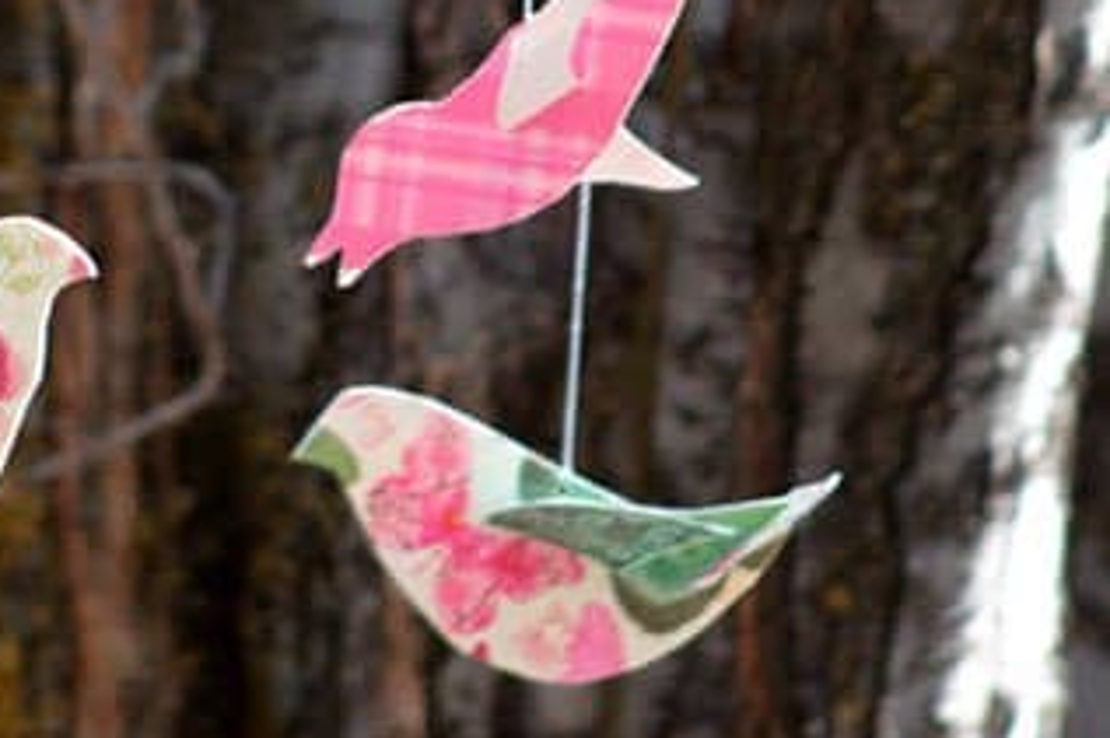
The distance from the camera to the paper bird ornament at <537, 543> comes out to 1.3 m.
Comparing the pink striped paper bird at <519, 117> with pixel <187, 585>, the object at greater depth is pixel <187, 585>.
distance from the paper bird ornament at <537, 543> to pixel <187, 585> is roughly 0.5 m
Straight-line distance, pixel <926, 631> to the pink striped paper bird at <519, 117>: 0.5 m.
